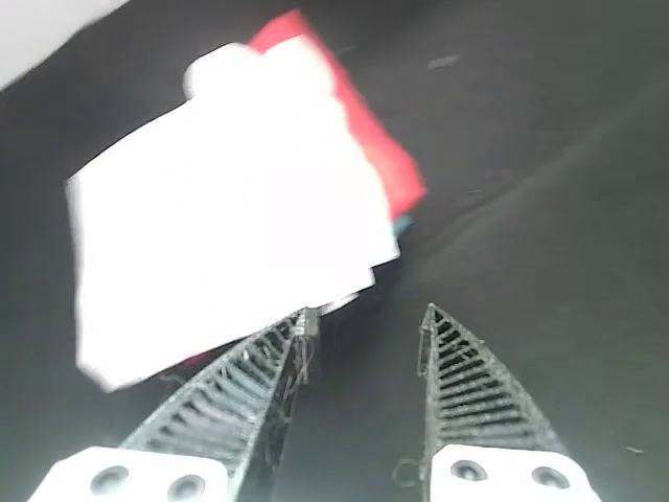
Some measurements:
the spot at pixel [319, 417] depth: 29.3 centimeters
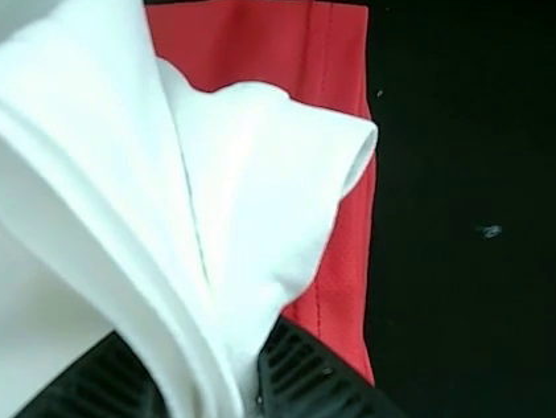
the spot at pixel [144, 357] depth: 10.8 centimeters
